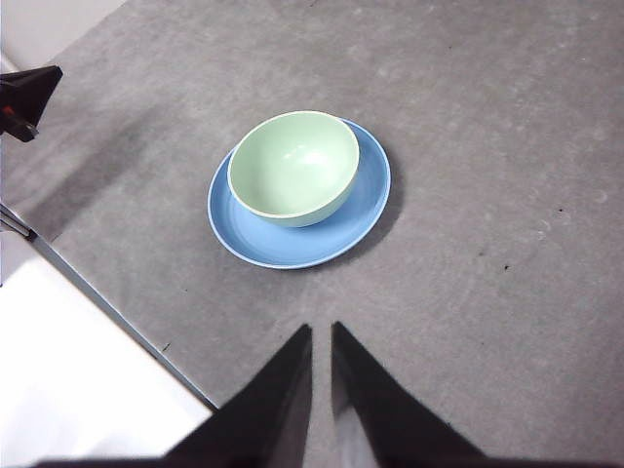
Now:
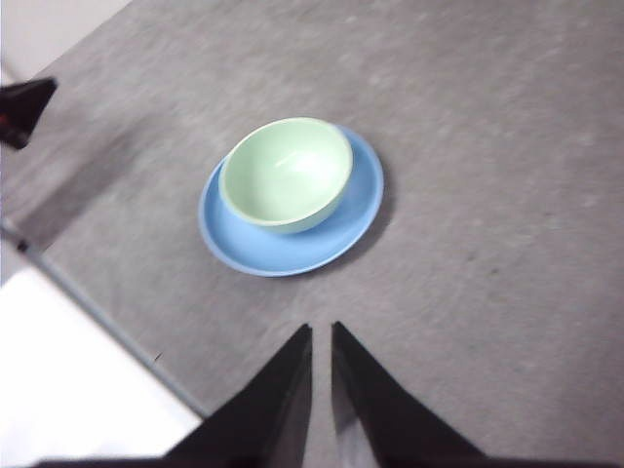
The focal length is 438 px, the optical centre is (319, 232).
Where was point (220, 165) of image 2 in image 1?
[228, 157]
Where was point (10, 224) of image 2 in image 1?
[17, 214]
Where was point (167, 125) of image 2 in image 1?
[174, 117]
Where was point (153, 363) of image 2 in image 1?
[161, 354]
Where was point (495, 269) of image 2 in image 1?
[506, 264]
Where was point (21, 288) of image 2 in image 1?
[28, 279]
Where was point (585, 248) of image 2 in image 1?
[597, 243]
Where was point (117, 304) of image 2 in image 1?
[124, 296]
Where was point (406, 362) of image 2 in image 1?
[415, 356]
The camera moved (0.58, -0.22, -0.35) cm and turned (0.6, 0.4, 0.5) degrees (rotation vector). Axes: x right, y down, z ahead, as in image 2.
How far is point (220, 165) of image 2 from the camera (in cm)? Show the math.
Same point in image 1: (228, 157)
Lens distortion: small
Without the rotation = (228, 157) rotated by (-0.6, -0.4, -0.5) degrees = (224, 162)
Disparity in x = 224 − 220 = 4 px, too small to triangulate
Depth by eye ≈ 51.8 cm
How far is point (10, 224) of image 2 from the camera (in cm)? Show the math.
Same point in image 1: (17, 214)
Lens distortion: small
Without the rotation = (17, 214) rotated by (-0.6, -0.4, -0.5) degrees = (12, 221)
Disparity in y = 221 − 224 = -3 px, too small to triangulate
Depth by eye ≈ 55.9 cm
